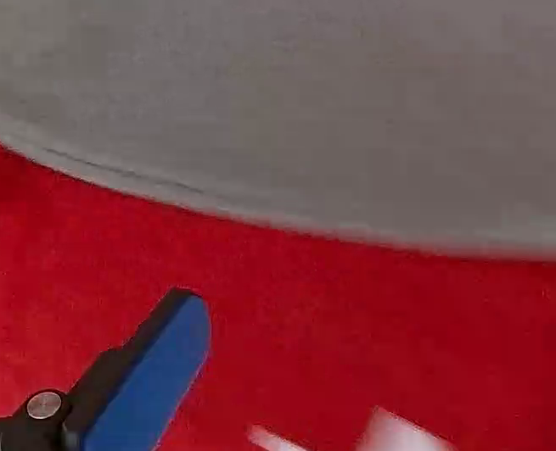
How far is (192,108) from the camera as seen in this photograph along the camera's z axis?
183 millimetres

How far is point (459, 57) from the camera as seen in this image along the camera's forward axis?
0.575 ft

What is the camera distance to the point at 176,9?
19.4cm

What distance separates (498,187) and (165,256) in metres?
0.113

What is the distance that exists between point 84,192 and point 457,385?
0.142 meters

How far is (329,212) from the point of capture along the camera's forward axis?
16.9cm

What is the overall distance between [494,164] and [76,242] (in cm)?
14.8

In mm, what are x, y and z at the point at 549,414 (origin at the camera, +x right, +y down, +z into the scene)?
(86, 68, 152)

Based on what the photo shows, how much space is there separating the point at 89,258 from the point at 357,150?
101 millimetres

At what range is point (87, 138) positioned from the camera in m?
0.182

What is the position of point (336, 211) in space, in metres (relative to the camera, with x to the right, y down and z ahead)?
(0.019, -0.005, 0.168)

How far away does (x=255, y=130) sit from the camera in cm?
17.8

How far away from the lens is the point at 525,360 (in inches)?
6.06

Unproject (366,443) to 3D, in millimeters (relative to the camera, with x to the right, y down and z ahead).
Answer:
(25, 72, 160)

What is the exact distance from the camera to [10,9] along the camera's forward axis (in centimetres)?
19.0

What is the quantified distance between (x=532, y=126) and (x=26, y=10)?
20.9 centimetres

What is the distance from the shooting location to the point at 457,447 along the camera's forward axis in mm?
156
